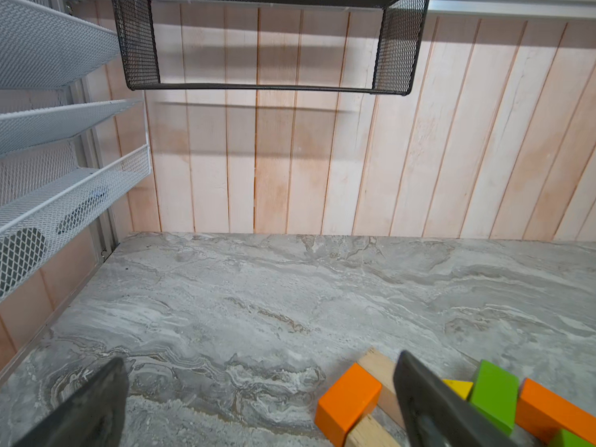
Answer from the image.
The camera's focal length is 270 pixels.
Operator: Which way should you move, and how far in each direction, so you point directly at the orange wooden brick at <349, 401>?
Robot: right: 7.7 centimeters; down: 15.4 centimeters
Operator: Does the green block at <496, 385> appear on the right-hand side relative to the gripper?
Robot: yep
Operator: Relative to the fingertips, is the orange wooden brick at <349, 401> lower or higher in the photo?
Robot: lower
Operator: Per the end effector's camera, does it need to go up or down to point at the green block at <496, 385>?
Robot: down
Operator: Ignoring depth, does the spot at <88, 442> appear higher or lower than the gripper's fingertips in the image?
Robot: lower
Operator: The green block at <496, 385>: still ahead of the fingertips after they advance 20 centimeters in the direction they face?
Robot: nope
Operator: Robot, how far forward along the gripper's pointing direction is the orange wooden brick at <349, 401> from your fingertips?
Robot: 7.6 centimeters
